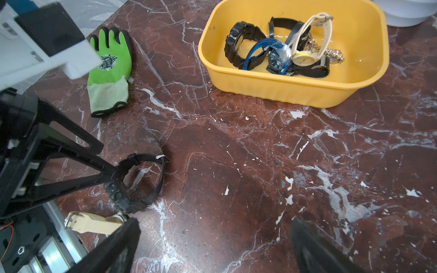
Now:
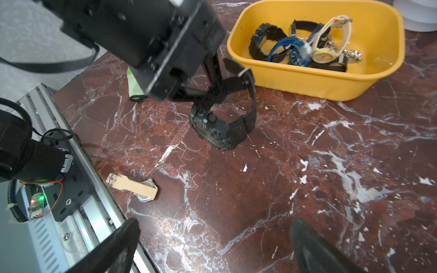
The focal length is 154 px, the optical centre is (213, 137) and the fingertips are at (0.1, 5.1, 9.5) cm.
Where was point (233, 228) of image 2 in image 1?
[216, 264]
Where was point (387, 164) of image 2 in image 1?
[374, 176]
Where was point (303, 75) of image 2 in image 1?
[283, 83]
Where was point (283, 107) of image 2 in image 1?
[265, 117]
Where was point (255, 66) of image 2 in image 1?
[231, 75]
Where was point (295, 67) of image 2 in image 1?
[275, 76]
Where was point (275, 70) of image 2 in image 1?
[253, 79]
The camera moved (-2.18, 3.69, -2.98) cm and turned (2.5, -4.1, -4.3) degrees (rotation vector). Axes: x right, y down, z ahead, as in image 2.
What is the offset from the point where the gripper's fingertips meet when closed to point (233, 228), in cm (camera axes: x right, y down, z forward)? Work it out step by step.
In image 1: (216, 264)
Lens distortion: small
Corrected for the turn = (216, 264) rotated by (-2.5, 4.1, 4.3) degrees = (217, 276)
Parallax in y = 276 − 228 = 48 px
Pixels from centre = 276 − 137 = 139 px
Depth = (focal length × move down − pixels from centre × move ahead) / parallax = (154 × 3.69 − 139 × (-2.98)) / 48 = (568.26 − (-414.22)) / 48 = 982.48 / 48 = 20.5 cm
Right of the camera ≈ 2.6 cm
Down from the camera ≈ 11.4 cm
Offset = (right, down, depth) − fingertips = (2.6, 11.4, 20.5) − (0.1, 5.1, 9.5) = (2.5, 6.3, 11.0) cm
Between the fingers? no
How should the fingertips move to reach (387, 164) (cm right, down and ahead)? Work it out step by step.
In image 1: (374, 176)
Lens distortion: small
Corrected for the turn = (374, 176) rotated by (-2.5, 4.1, 4.3) degrees = (398, 201)
Parallax in y = 201 − 164 = 37 px
Pixels from centre = 201 − 137 = 64 px
Depth = (focal length × move down − pixels from centre × move ahead) / parallax = (154 × 3.69 − 64 × (-2.98)) / 37 = (568.26 − (-190.72)) / 37 = 758.98 / 37 = 20.5 cm
Right of the camera ≈ 23.2 cm
Down from the camera ≈ 3.4 cm
Offset = (right, down, depth) − fingertips = (23.2, 3.4, 20.5) − (0.1, 5.1, 9.5) = (23.1, -1.7, 11.0) cm
Between the fingers? no
